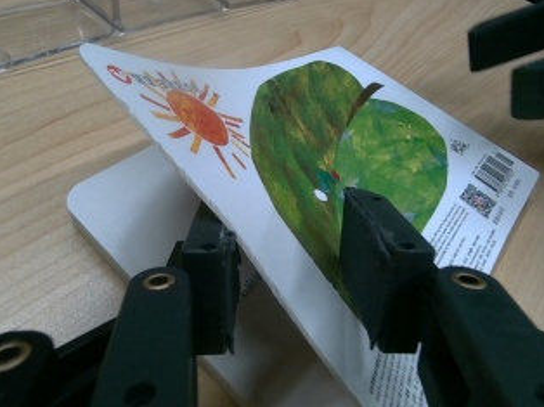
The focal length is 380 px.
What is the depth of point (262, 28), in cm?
25.3
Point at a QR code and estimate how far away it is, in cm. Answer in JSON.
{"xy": [473, 196], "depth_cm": 17.7}
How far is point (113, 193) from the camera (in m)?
0.139
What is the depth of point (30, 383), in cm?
4.9
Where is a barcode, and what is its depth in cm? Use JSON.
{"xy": [494, 174], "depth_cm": 19.1}
